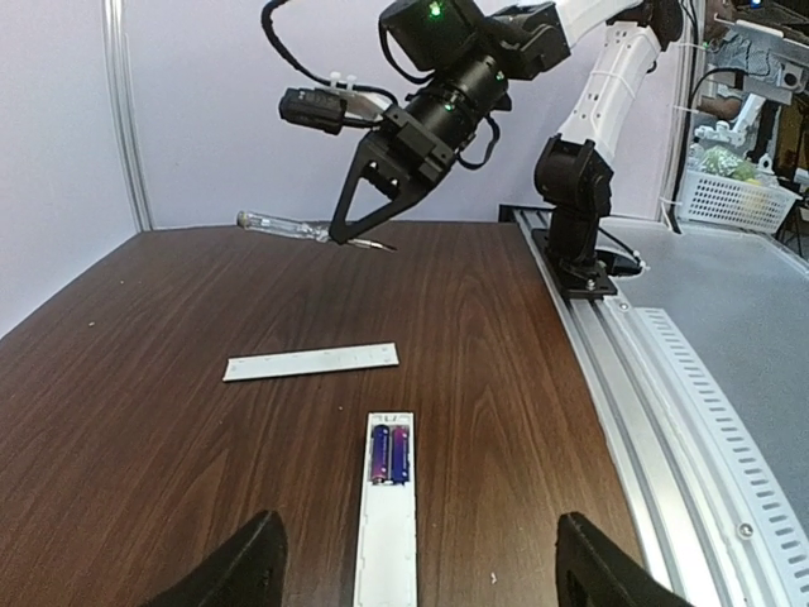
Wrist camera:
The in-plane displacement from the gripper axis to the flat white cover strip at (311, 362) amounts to 9.3 centimetres left and 9.6 centimetres down.
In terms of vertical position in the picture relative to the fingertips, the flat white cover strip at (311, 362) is further up.
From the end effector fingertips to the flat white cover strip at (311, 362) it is 27.9 centimetres.
